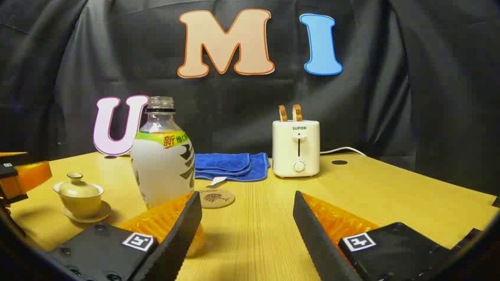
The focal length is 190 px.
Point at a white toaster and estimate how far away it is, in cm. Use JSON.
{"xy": [295, 146], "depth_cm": 44.1}
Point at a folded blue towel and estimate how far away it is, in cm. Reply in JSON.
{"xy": [227, 165], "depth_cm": 51.9}
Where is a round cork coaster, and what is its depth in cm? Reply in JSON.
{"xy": [217, 198], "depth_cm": 33.5}
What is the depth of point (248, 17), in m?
0.65
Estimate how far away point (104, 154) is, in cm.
62.4
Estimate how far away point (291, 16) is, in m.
0.65
